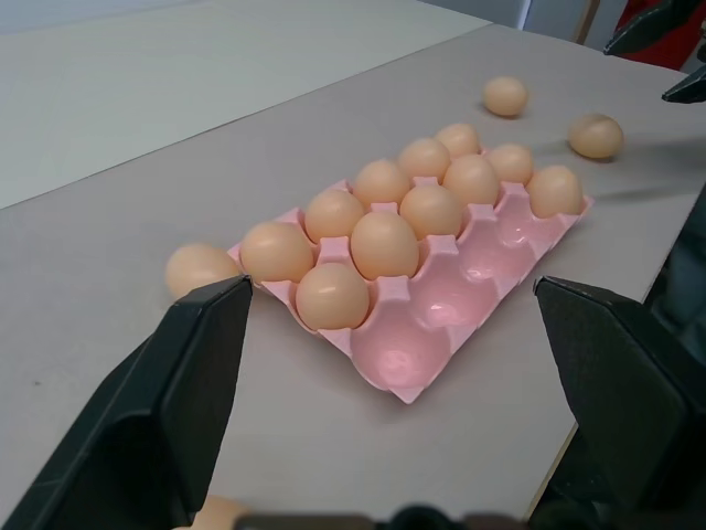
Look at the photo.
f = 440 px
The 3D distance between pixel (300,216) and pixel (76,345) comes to 143mm.
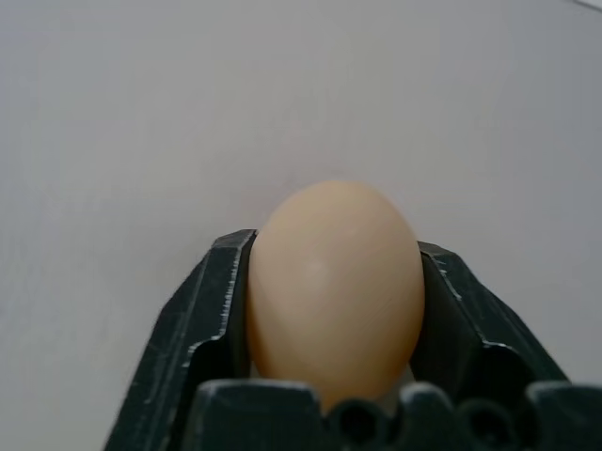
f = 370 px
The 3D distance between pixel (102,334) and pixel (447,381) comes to 78mm.
